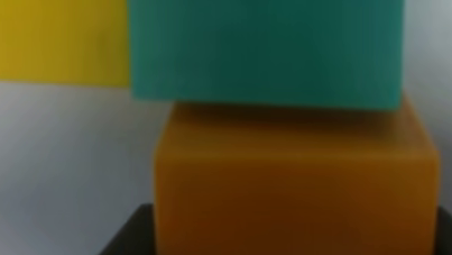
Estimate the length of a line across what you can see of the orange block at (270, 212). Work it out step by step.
Physical size: about 4.0 cm
Edge pixels: (154, 212), (435, 212)
Size in the image = 435 - 154 = 281 px
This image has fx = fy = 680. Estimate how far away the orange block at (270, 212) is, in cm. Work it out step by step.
Depth = focal length * physical size / size in the image = 680 * 4.0 / 281 = 9.7 cm
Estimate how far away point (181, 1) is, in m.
0.100
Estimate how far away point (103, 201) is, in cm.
15.6
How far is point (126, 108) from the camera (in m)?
0.150
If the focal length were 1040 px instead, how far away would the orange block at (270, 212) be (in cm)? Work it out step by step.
Depth = focal length * physical size / size in the image = 1040 * 4.0 / 281 = 14.8 cm
